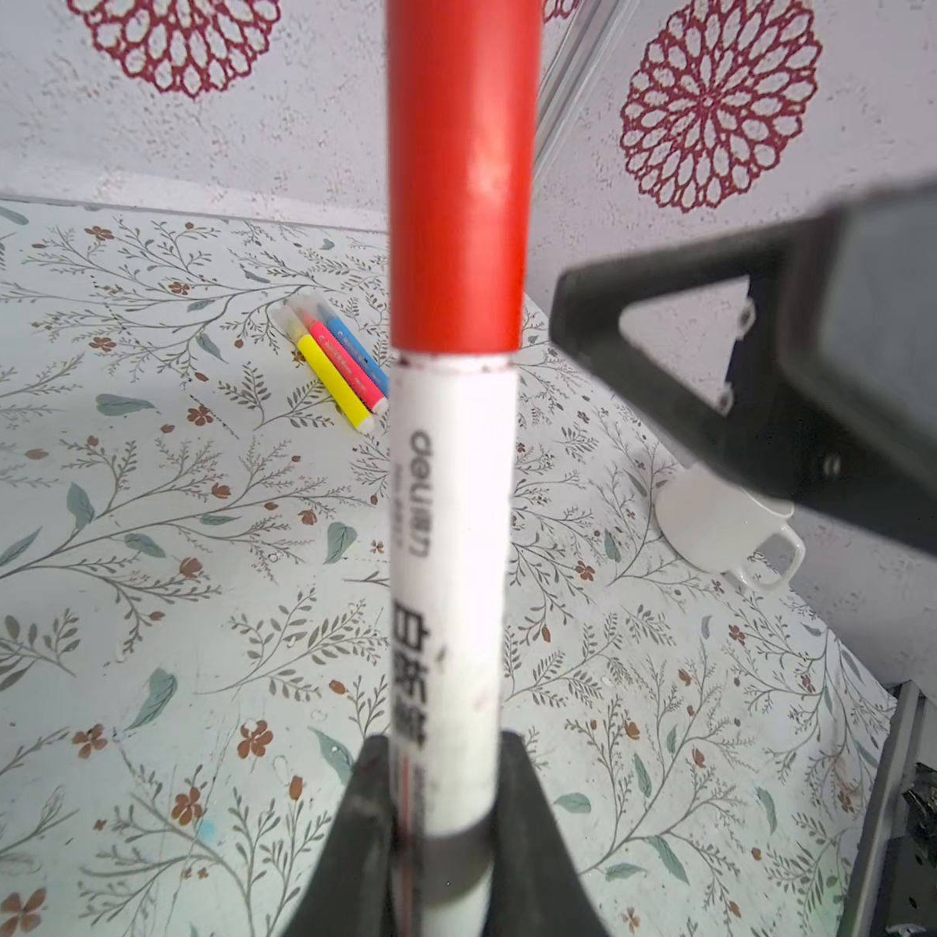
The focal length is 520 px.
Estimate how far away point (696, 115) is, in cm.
59.5
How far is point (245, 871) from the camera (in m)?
0.23
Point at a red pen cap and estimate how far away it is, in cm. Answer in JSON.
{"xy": [462, 47], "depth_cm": 4.7}
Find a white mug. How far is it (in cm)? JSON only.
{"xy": [722, 532], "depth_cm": 47.9}
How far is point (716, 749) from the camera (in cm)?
38.1
